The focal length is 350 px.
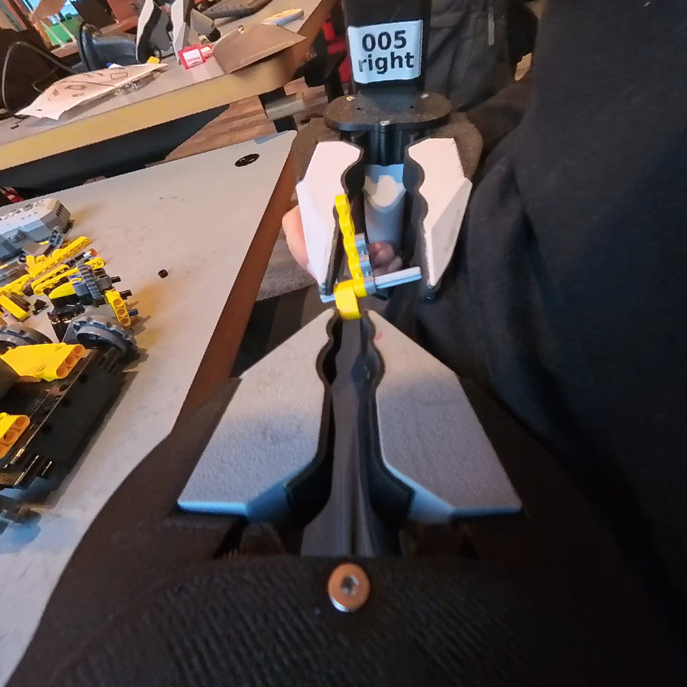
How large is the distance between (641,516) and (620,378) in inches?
1.29

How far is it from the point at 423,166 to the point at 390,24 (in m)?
0.087

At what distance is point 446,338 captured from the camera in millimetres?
132

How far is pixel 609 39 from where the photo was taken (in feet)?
0.288

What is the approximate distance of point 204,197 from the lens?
16.60 inches

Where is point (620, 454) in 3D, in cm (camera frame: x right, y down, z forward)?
(6.8, 2.7, 8.3)

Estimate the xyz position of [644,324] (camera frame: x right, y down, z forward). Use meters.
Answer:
(0.069, -0.004, 0.077)

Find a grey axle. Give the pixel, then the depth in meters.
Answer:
(396, 278), 0.131 meters

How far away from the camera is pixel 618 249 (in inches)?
3.20

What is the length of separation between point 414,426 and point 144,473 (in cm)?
5.8

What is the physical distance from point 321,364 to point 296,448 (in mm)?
31

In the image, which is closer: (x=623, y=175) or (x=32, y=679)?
(x=32, y=679)

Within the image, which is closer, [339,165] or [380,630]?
[380,630]

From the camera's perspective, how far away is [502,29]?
27.24 inches

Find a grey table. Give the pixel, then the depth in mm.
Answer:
[163,245], 367 mm

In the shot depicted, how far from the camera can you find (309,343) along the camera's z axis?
4.31 inches

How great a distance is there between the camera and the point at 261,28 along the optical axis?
544 millimetres

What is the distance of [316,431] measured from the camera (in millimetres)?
79

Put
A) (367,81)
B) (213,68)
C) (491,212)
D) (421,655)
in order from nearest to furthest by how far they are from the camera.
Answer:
(421,655), (491,212), (367,81), (213,68)

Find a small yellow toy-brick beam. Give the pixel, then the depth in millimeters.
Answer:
(347,245), 132 millimeters
